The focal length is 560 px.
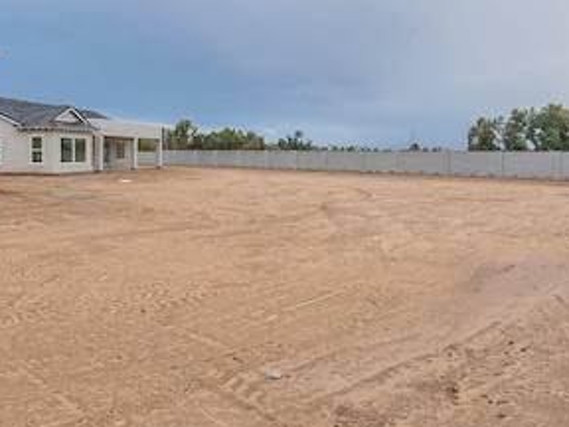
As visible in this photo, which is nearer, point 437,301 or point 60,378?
point 60,378

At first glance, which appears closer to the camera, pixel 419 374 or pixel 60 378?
pixel 60 378

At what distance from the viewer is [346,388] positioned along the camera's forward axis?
492cm

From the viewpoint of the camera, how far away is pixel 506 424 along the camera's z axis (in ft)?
14.9

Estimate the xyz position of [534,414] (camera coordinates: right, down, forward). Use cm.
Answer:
(174, 143, 477)

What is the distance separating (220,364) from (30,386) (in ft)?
5.39

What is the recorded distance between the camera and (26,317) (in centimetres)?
596

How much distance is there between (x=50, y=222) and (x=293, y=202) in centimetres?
875

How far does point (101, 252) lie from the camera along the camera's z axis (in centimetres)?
965

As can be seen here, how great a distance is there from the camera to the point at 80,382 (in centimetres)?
448

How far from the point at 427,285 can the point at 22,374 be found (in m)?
5.99

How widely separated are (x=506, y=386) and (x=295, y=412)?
1947 millimetres

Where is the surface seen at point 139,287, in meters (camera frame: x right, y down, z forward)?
(-2.00, 1.00, 7.49)

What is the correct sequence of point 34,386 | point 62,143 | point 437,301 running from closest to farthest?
point 34,386 < point 437,301 < point 62,143

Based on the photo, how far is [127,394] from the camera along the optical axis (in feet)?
14.3

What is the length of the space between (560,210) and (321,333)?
14.4 m

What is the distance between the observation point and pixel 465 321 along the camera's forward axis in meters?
7.21

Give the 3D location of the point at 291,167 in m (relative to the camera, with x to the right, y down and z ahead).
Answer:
(0.24, -4.17, 50.12)

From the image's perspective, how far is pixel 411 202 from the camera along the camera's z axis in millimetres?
20434

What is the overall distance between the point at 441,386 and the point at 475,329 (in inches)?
75.3

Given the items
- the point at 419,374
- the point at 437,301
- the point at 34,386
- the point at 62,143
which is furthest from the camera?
the point at 62,143

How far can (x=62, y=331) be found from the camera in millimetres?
5620

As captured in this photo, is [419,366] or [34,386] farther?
[419,366]
